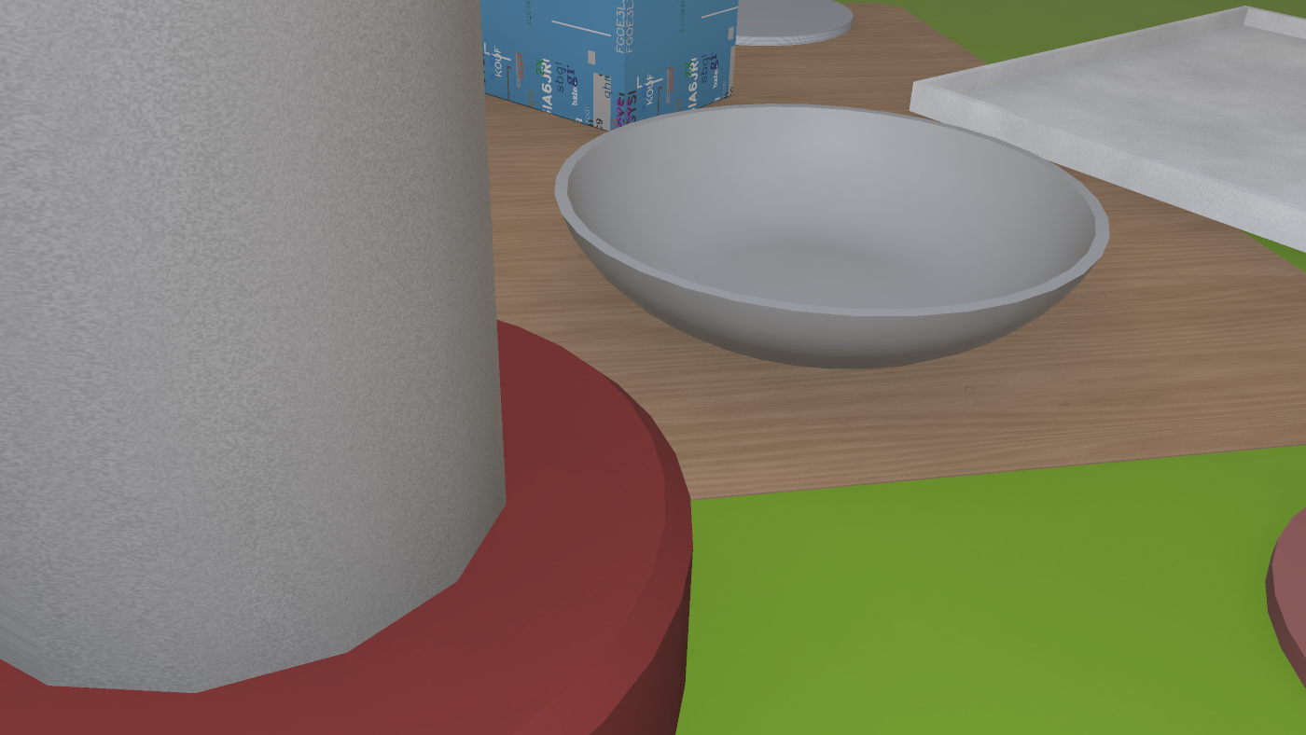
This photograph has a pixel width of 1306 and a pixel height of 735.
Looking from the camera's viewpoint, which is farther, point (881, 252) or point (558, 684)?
point (881, 252)

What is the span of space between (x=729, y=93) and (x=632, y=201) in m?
0.150

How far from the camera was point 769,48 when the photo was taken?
0.496 metres

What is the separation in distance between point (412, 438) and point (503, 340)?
0.229 feet

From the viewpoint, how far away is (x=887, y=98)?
0.438m

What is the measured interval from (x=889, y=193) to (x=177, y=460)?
24.3cm

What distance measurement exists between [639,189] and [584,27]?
0.106 meters

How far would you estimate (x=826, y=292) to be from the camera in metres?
0.283

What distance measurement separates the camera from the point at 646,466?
16.5 centimetres

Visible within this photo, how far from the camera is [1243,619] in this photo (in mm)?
191

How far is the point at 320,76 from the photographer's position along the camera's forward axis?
10.1 cm

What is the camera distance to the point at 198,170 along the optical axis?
0.323ft

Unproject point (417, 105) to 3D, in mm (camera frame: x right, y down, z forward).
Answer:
(-23, -26, 111)

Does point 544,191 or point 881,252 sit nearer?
point 881,252

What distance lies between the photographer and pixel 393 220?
0.114 m

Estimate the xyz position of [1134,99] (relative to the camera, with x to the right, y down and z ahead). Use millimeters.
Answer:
(187, -104, 435)

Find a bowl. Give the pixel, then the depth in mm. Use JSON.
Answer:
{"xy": [829, 230], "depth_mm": 315}

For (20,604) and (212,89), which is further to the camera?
(20,604)
